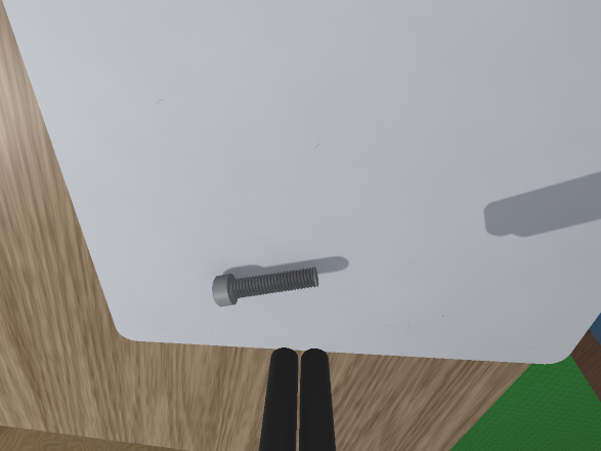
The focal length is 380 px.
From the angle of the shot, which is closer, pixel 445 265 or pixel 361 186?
pixel 361 186

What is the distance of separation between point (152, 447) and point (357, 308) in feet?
1.76

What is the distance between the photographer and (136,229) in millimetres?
217

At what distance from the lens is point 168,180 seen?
0.20 meters

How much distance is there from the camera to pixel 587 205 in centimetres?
19.9

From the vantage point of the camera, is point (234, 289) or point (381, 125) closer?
point (381, 125)

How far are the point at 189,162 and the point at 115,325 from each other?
0.475ft

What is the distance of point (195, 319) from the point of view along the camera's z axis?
25.9 cm

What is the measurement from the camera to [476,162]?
0.614 ft

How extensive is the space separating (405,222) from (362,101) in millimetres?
72

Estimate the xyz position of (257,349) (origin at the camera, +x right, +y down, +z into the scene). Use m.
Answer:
(-0.031, 0.089, 0.278)

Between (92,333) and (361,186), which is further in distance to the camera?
(92,333)

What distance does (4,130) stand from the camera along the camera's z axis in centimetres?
18.6

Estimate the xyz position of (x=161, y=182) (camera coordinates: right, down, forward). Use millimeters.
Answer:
(-72, -22, 199)

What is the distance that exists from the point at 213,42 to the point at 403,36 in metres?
0.08

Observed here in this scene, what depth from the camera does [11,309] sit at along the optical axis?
10.27 inches

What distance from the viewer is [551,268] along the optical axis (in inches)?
8.83
